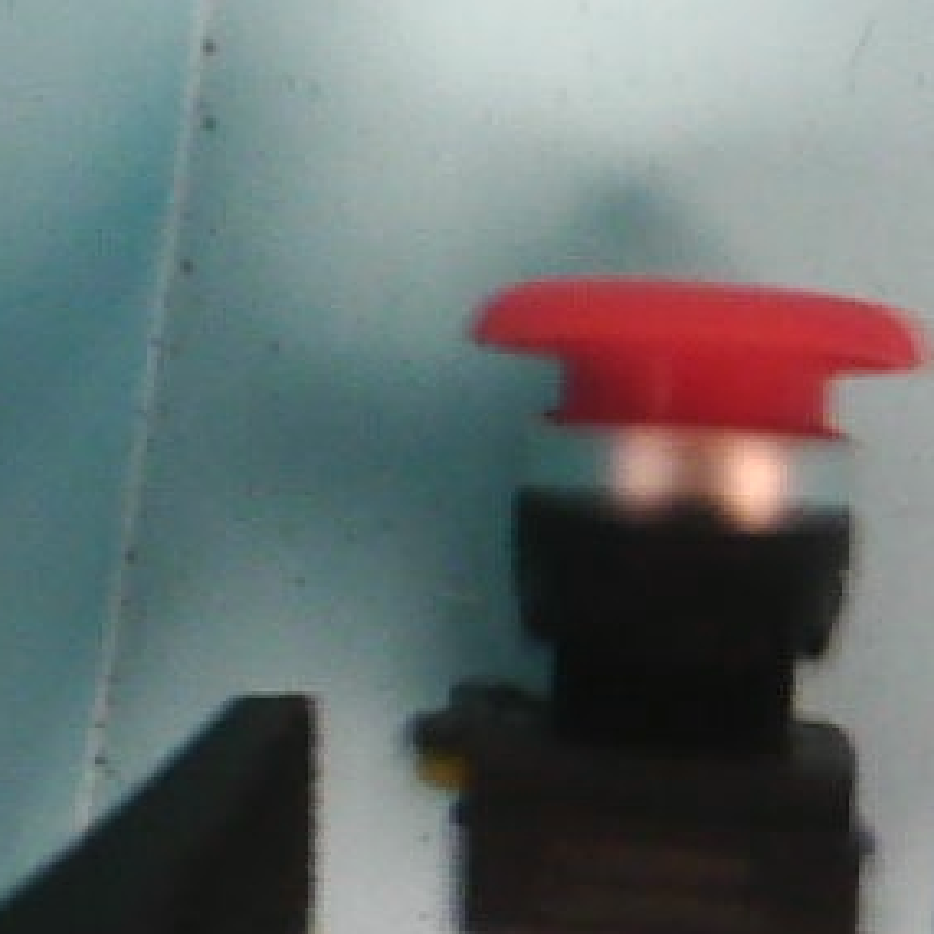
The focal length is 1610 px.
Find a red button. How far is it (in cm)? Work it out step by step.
Location: (680, 352)
Edges: (695, 425), (702, 281)
Apparent span = sqrt((702 - 695)^2 + (425 - 281)^2) = 144 px
Real span: about 1.2 cm
Distance from the camera = focal length * real span / apparent span = 1610 * 1.2 / 144 = 13.4 cm
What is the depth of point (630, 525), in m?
0.13
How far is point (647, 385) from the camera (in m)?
0.13
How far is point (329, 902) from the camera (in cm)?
17.1
